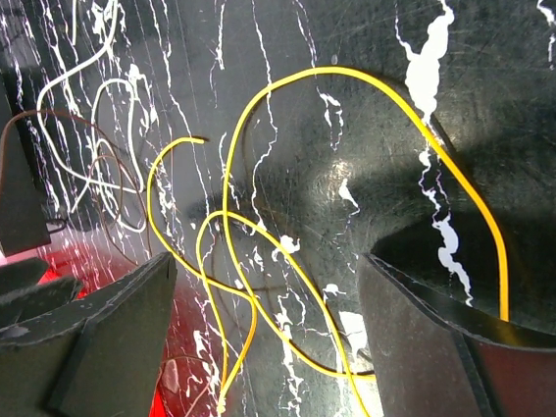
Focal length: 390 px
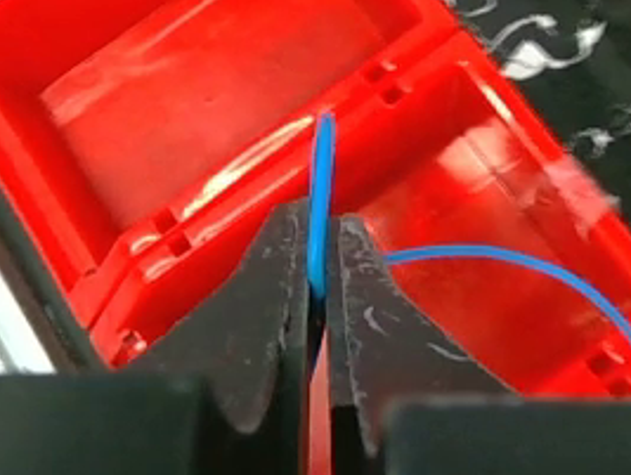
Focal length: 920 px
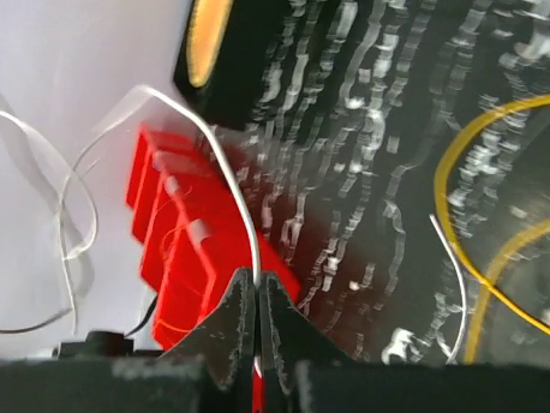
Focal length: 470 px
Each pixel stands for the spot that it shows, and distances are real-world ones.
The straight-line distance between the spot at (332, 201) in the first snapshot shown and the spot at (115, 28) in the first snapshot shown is 0.189 meters.
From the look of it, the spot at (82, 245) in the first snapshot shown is 0.439 meters from the camera.
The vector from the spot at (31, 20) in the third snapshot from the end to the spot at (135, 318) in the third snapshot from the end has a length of 0.369 meters.
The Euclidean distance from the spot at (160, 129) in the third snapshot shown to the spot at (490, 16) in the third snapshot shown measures 0.599 meters.
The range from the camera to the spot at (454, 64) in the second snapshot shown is 0.309 meters.
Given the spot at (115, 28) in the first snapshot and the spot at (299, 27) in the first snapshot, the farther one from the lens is the spot at (115, 28) in the first snapshot.
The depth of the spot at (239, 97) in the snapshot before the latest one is 0.399 meters.
